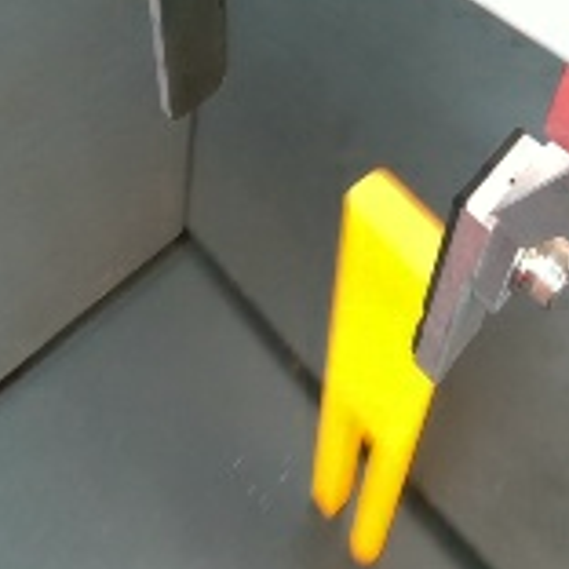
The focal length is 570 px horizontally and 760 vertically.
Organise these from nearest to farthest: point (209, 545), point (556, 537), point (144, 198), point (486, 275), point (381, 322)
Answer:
point (486, 275)
point (381, 322)
point (556, 537)
point (209, 545)
point (144, 198)

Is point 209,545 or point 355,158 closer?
point 209,545

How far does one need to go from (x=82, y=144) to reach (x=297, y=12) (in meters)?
0.136

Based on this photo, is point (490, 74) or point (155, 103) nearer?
point (490, 74)

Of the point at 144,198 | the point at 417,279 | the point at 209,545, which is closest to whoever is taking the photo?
the point at 417,279

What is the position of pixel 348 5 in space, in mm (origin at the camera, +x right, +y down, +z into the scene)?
(35, -114, 317)

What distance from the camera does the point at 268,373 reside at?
32.1 cm

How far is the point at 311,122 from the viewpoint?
0.323m

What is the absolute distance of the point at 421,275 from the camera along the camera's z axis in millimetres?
159

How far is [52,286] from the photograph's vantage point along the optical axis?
1.043 ft

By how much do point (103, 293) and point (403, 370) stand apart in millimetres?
210

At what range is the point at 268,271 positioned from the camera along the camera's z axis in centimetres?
32.8

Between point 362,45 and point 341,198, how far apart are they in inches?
2.48

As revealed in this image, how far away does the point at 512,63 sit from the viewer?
0.897 feet

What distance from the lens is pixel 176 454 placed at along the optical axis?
0.963ft

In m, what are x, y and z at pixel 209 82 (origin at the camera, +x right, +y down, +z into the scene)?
(-0.019, -0.038, 0.143)

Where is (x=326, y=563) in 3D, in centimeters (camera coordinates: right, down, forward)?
(2.0, 10.0, 26.9)

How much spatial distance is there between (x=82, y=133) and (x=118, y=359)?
0.100 meters

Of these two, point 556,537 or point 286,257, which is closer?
point 556,537

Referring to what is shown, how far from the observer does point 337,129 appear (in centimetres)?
31.5

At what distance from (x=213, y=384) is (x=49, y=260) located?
4.18 inches

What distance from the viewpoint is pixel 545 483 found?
0.822 ft

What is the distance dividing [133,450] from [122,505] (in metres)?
0.023
